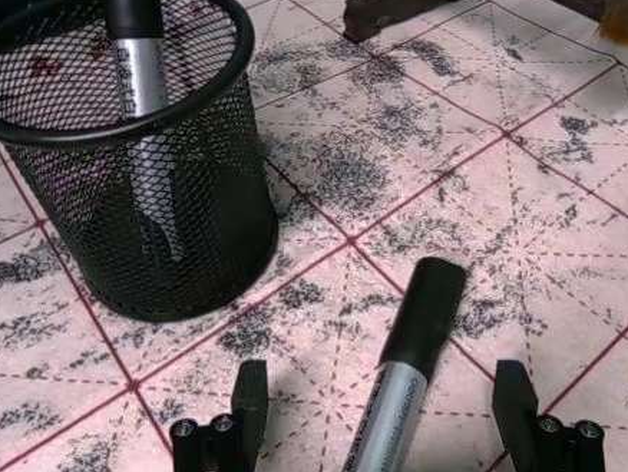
Q1. Looking at this photo, what's the depth of the point at (42, 147)? No need to be exact.
A1. About 6 inches

Q2. Find the depth of the point at (43, 78). No need to be exact.
A2. About 8 inches

Q3. Based on this photo, what's the distance between the point at (396, 154) and the point at (42, 147)? No need to be exact.
A3. About 7 inches

Q4. Can you measure the point at (113, 383) to the point at (559, 336)? No need to be exact.
A4. About 6 inches

Q5. How far does the camera sit from the point at (396, 154)? No need to be exact.
A5. About 11 inches

Q6. which is nearer, the point at (334, 68) or the point at (602, 415)
A6. The point at (602, 415)

Q7. Give me the range from the camera to the point at (559, 336). No need to be exact.
A7. About 8 inches

Q8. Check whether the distance from the camera to the point at (113, 383) is below 20 inches.
A8. Yes

